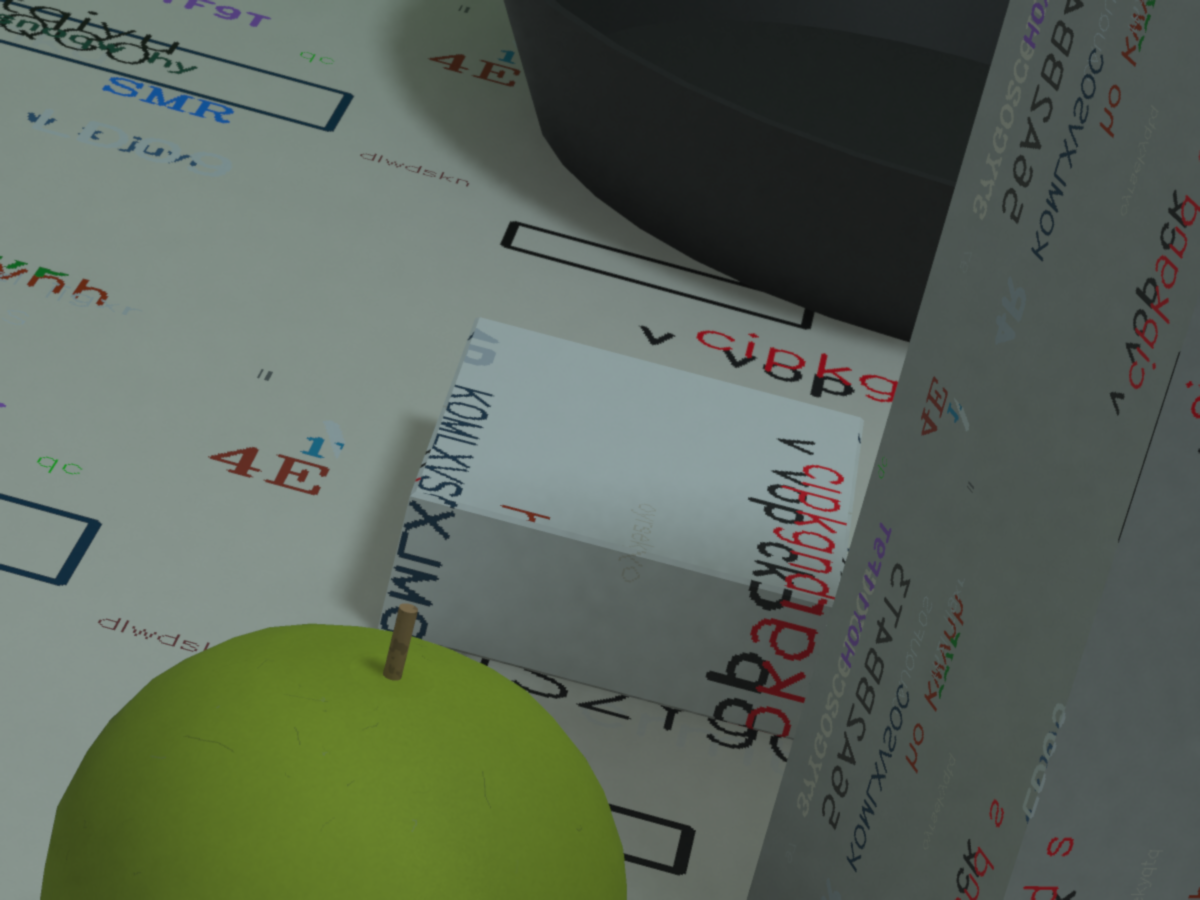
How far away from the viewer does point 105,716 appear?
2.164 ft

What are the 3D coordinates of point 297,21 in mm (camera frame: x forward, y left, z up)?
(971, 71, 101)

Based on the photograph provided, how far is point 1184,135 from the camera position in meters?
0.54

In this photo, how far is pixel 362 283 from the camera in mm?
841

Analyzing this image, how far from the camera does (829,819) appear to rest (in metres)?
0.63

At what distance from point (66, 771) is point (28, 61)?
30.2cm

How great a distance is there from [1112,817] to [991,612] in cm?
3.3

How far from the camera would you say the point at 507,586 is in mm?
701

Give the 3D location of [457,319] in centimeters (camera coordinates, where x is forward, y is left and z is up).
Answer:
(83.6, 2.9, 2.6)

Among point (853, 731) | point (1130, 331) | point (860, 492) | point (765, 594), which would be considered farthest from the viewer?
point (860, 492)

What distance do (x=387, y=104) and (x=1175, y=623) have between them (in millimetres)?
409

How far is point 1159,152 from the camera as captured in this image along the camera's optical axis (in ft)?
1.80

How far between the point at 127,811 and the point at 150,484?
0.21m

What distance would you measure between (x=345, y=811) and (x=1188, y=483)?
0.399ft

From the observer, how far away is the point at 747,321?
2.857ft

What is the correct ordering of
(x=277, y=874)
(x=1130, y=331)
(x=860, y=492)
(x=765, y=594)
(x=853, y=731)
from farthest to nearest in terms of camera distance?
(x=860, y=492), (x=765, y=594), (x=853, y=731), (x=1130, y=331), (x=277, y=874)

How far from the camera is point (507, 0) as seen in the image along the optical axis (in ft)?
3.01

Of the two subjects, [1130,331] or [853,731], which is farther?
[853,731]

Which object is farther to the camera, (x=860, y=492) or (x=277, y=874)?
(x=860, y=492)

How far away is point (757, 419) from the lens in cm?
75.7

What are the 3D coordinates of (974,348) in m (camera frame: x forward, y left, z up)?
(0.592, -0.054, 0.015)

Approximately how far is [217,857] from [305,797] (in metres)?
0.01
